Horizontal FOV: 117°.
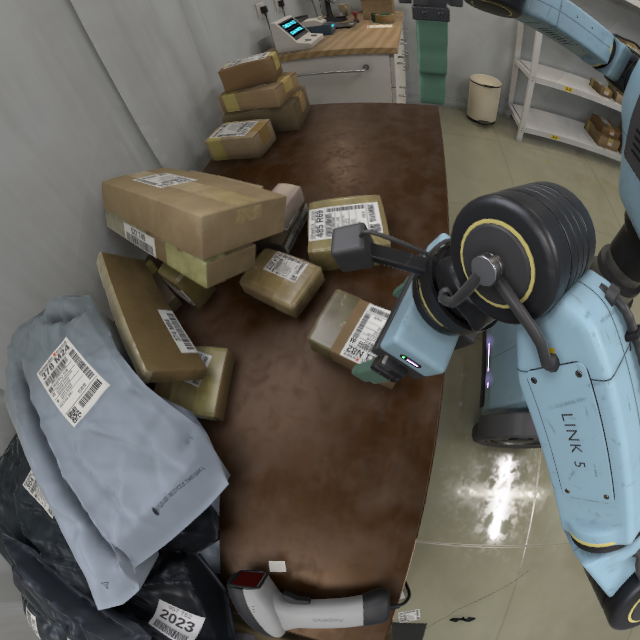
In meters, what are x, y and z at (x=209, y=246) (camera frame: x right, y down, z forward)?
(-0.137, -0.091, 0.364)

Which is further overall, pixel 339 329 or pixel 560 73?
pixel 560 73

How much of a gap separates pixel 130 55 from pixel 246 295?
0.651 metres

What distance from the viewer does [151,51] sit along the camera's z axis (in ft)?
1.619

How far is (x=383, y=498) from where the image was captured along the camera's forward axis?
33.4 cm

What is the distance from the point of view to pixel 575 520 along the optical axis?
12.7 cm

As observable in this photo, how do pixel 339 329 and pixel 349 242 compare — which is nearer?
pixel 349 242

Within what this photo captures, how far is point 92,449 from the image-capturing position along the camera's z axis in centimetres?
26.0

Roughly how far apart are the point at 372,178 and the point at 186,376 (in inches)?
20.18

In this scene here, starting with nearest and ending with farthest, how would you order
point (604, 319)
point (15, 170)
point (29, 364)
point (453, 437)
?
point (604, 319), point (29, 364), point (15, 170), point (453, 437)

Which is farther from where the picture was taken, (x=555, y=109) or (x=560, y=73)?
(x=555, y=109)

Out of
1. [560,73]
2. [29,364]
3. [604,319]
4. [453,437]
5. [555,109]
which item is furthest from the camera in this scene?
[555,109]

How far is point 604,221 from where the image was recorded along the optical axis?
4.246 ft

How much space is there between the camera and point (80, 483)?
0.757ft

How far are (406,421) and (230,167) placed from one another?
711 millimetres

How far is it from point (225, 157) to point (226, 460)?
0.724m

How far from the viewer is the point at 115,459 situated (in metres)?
0.267

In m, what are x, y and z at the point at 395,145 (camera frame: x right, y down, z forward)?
(0.179, -0.413, 0.645)

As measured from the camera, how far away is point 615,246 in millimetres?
377

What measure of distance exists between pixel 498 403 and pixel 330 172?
777mm

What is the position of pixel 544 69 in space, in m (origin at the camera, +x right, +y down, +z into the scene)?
(1.631, -1.820, 1.313)

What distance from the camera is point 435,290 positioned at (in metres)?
0.189

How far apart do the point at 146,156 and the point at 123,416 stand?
0.649m
